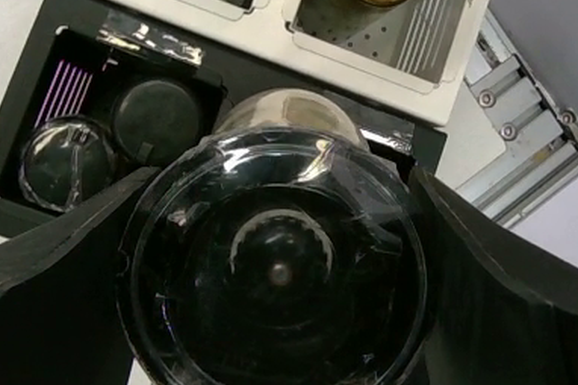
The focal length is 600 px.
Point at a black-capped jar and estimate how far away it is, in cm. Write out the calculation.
Position in the image: (159, 118)
Edges: (120, 147), (192, 94)
Size in pixels = sqrt((192 - 120)^2 + (147 - 94)^2) = 89 px
True size: about 3.7 cm
Depth = focal length * true size / size in pixels = 600 * 3.7 / 89 = 24.9 cm
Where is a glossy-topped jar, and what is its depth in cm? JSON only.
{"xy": [61, 164], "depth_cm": 24.6}
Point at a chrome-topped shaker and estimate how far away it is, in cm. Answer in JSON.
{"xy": [280, 278], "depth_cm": 10.9}
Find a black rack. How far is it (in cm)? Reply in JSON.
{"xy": [8, 149], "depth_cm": 24.4}
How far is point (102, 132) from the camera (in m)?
0.251
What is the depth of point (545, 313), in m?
0.067
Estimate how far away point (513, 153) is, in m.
0.437
